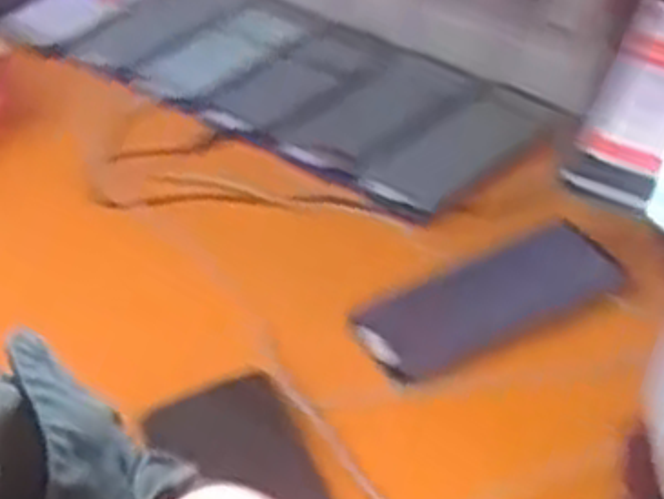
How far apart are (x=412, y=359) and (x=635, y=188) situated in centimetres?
17.6

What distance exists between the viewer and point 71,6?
1.109 meters

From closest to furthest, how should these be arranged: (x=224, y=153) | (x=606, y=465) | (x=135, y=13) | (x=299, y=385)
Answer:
(x=606, y=465) < (x=299, y=385) < (x=224, y=153) < (x=135, y=13)

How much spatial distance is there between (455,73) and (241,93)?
167 millimetres

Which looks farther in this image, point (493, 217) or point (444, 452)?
point (493, 217)

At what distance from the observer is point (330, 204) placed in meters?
0.885

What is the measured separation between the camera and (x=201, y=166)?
93.0 centimetres

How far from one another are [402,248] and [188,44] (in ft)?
1.047

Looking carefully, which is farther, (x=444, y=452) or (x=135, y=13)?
(x=135, y=13)

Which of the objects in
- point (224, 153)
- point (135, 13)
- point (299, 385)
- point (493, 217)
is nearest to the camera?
point (299, 385)

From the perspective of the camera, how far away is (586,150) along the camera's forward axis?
80.4 cm

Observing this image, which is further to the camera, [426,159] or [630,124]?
[426,159]

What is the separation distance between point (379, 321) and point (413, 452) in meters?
0.097

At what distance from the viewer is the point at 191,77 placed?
3.376 ft

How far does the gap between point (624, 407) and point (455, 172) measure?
250 mm

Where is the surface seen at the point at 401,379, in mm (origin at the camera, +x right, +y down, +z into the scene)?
(41, 77, 745)

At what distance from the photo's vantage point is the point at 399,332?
0.764m

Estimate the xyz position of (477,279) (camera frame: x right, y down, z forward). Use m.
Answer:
(0.092, 0.019, 0.803)

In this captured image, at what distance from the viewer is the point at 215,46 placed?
1.051 meters

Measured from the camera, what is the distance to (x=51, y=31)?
1105 mm

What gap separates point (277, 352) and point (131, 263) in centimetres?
14.4

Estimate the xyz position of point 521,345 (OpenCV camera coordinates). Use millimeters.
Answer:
(111, 56, 740)

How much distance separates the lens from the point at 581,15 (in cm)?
92.2
